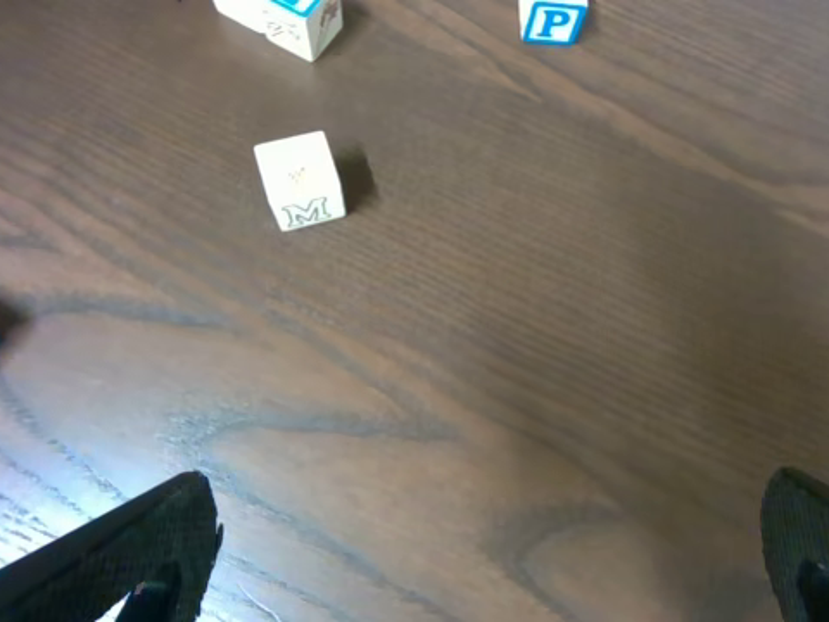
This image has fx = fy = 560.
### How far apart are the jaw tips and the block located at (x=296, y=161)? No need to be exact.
8 inches

